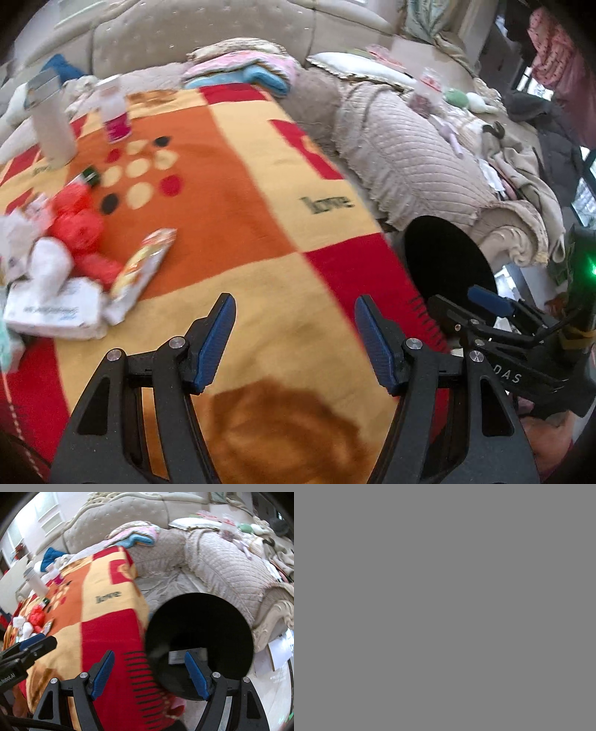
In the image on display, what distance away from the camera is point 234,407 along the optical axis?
0.392 ft

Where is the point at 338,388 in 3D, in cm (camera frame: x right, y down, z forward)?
(3.1, 10.3, 13.8)

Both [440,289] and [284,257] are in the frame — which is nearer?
[284,257]

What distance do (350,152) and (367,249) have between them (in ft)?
3.112

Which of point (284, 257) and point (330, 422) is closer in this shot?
point (330, 422)

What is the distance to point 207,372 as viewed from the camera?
0.071m

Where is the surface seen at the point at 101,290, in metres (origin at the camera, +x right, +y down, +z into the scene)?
(-0.154, 0.037, 0.131)

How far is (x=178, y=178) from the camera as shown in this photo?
223 millimetres

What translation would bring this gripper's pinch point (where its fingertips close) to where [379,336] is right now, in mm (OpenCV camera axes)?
(34, 3, -47)

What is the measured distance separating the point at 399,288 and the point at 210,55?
1112 mm

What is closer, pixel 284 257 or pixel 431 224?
pixel 284 257

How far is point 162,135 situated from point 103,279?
23.3 cm

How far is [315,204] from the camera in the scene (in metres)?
0.237

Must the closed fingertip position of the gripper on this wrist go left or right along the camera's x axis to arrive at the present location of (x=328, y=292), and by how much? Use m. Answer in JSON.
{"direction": "right", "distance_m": 0.027}

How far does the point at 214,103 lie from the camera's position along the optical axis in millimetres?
348

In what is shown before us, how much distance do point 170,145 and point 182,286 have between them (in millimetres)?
205

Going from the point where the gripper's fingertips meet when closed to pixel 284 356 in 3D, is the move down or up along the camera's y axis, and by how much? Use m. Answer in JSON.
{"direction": "down", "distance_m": 0.044}

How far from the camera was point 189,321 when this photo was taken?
5.81 inches

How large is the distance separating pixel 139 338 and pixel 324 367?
0.138 metres

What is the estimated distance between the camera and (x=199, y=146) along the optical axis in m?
0.258

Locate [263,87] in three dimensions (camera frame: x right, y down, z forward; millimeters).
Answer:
(-133, -640, 781)

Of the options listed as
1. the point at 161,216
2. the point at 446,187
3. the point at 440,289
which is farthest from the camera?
the point at 446,187

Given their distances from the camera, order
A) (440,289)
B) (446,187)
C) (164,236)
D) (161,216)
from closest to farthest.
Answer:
1. (164,236)
2. (161,216)
3. (440,289)
4. (446,187)

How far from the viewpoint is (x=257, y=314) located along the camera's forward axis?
0.159m

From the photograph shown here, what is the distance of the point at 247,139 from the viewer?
28.4cm

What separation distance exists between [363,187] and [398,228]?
0.301m

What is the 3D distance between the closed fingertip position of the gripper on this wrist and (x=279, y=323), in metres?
0.037
